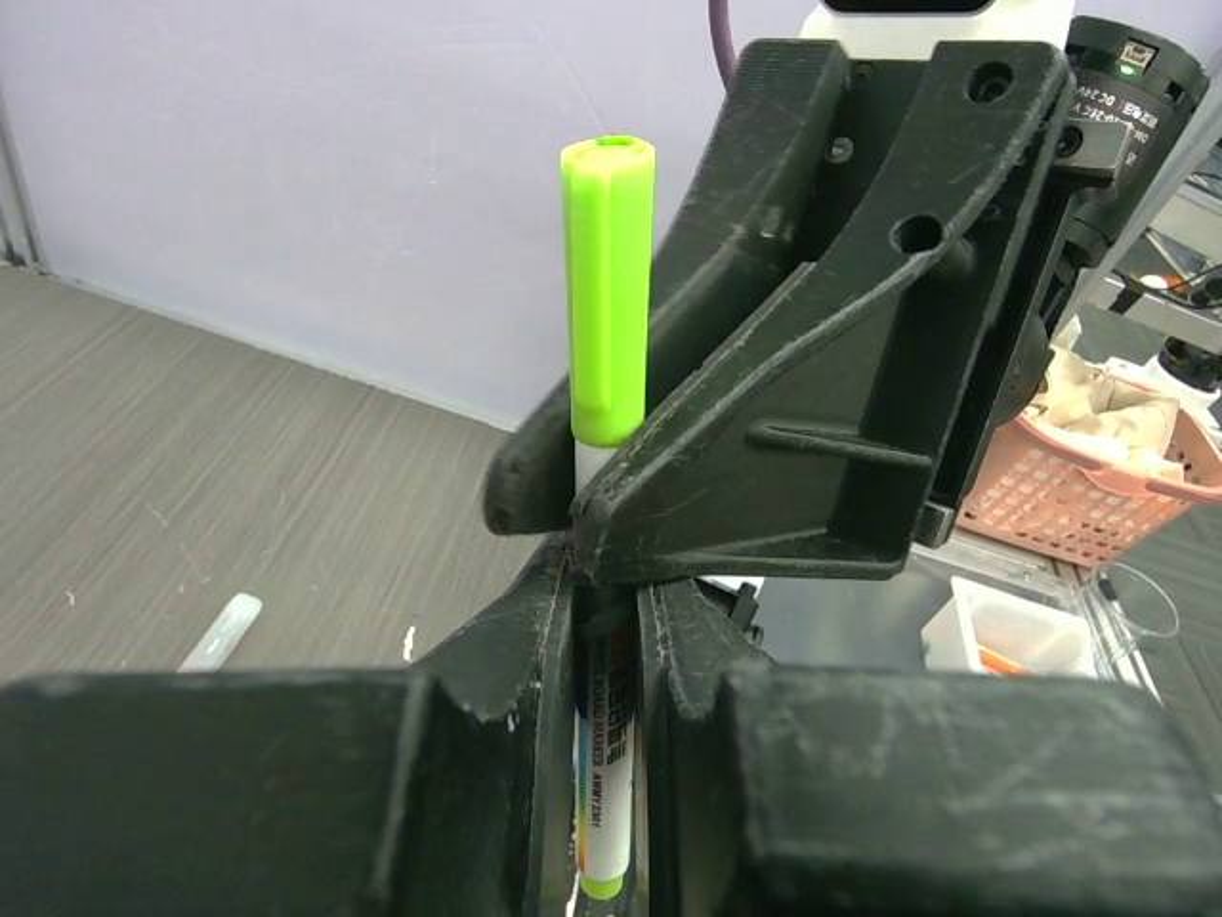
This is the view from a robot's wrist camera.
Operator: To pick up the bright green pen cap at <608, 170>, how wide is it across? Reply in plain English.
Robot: Width-wise, the bright green pen cap at <608, 170> comes in at 1.1 cm.
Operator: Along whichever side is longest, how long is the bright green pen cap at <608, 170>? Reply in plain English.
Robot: Taking its longest dimension, the bright green pen cap at <608, 170> measures about 4.3 cm.
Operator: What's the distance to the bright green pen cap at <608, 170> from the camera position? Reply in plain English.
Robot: The bright green pen cap at <608, 170> has a depth from the camera of 9.2 cm.
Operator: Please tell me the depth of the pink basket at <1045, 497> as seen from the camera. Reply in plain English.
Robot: The distance from the camera to the pink basket at <1045, 497> is 83.6 cm.
